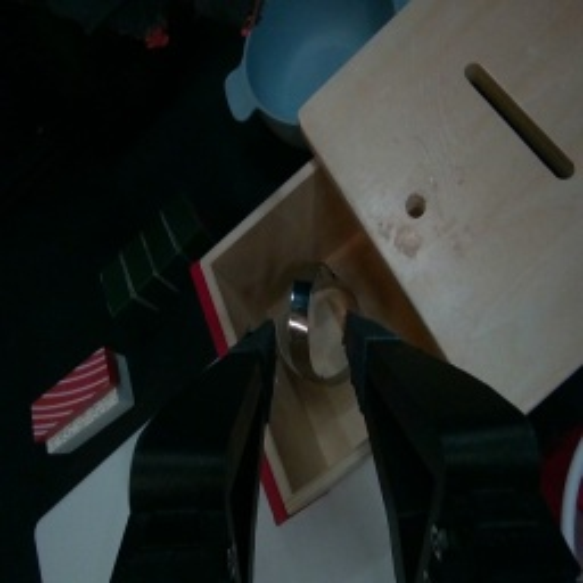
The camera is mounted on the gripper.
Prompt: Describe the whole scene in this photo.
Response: A dark two-fingered gripper reaches down towards a shiny, rounded metallic object inside an open wooden drawer with a red front edge. The drawer sticks out from a light wooden box that has a slot and a round hole in its top. Around it on a dark surface are a blue bowl, a red-and-white striped block and a dark green block-like item.

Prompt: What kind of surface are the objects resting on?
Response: A dark, nearly black surface

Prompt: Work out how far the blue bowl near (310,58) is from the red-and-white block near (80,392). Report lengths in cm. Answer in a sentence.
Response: Taking depth into account, the blue bowl near (310,58) and the red-and-white block near (80,392) are 31.4 cm apart.

